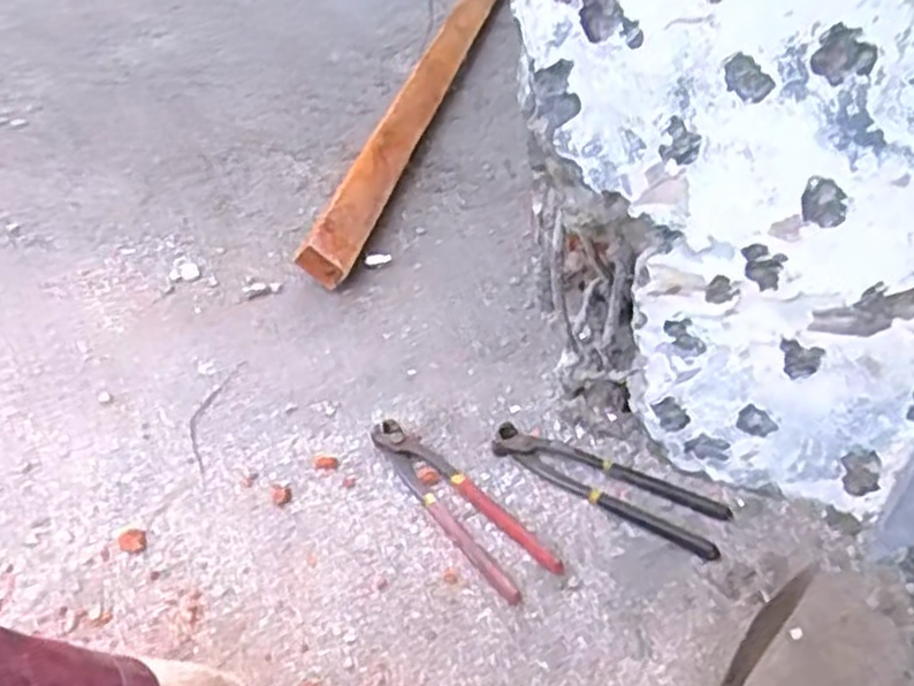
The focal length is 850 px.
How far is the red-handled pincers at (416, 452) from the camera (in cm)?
74.9
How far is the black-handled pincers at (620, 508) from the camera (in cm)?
76.7
